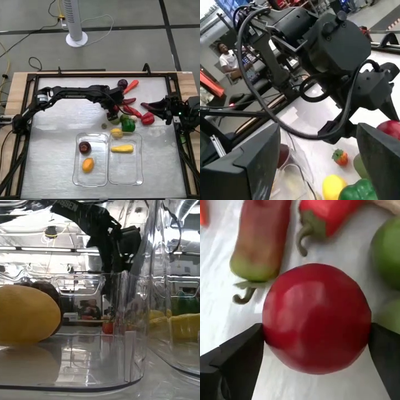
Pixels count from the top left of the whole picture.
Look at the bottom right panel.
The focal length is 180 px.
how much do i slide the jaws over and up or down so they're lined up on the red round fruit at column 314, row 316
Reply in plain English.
Translate 3 millimeters to the left and 19 millimeters up.

